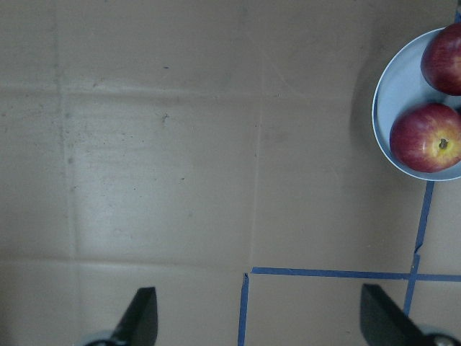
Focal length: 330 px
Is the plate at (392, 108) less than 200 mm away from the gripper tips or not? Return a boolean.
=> False
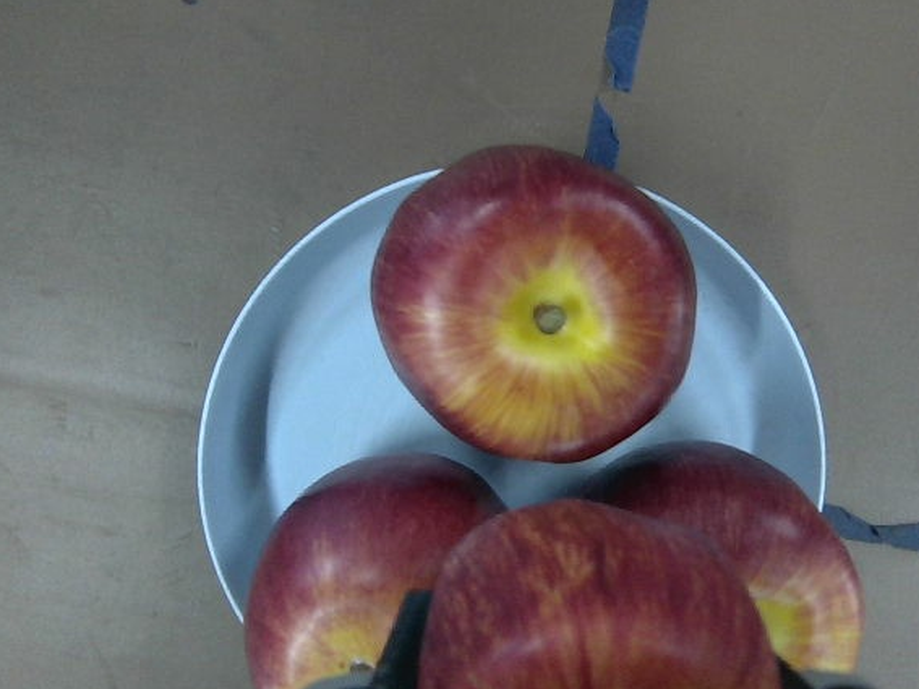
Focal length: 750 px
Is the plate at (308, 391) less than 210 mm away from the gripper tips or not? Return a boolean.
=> True
